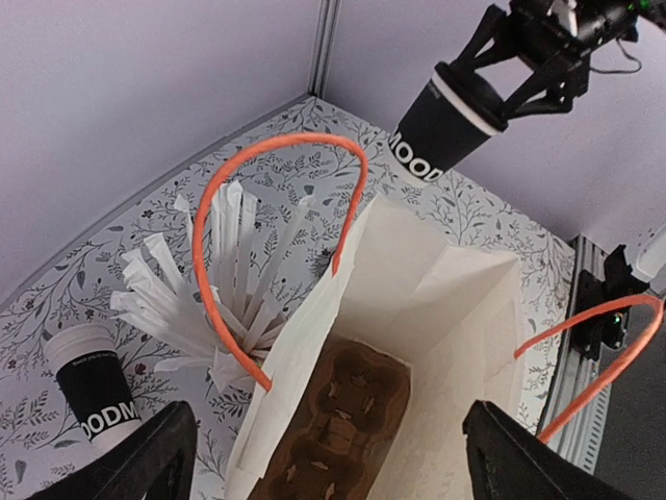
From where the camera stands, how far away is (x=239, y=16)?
51.3 centimetres

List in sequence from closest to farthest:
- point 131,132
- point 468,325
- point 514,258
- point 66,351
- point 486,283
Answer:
point 514,258 → point 486,283 → point 468,325 → point 66,351 → point 131,132

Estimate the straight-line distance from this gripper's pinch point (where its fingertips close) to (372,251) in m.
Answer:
0.172

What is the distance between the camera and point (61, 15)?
27.2 cm

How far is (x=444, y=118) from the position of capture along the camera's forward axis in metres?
0.284

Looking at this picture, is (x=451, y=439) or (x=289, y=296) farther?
(x=289, y=296)

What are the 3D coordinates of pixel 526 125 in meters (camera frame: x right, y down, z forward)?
(0.398, -0.243, 0.619)

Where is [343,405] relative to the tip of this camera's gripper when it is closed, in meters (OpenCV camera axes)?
(0.015, 0.129, 0.279)

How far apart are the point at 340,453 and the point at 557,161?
0.671m

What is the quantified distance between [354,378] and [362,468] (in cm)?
10.7

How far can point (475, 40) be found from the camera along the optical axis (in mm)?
286

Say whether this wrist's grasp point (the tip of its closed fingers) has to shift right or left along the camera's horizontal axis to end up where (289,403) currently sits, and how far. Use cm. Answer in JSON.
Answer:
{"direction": "left", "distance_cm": 2.1}

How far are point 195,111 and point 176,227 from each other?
217mm

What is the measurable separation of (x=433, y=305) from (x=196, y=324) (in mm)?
191

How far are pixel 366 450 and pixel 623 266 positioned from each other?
1.562 feet

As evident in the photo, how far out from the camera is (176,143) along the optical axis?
572 mm

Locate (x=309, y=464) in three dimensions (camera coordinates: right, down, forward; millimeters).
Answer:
(-22, 233, 329)

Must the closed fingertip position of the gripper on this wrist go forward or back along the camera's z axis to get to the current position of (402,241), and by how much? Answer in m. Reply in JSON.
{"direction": "forward", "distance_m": 0.141}

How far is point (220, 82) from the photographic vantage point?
577 mm

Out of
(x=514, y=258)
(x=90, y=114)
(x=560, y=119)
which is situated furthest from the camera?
(x=560, y=119)

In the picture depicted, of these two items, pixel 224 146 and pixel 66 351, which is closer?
pixel 66 351

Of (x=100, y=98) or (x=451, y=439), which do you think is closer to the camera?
(x=451, y=439)

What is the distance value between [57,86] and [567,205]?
93.9 centimetres

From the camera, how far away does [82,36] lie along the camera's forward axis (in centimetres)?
31.5

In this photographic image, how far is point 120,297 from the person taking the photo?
0.666ft

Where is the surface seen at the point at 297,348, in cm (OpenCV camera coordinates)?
(-1.7, 5.2, 17.4)

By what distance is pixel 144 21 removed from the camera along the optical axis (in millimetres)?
376
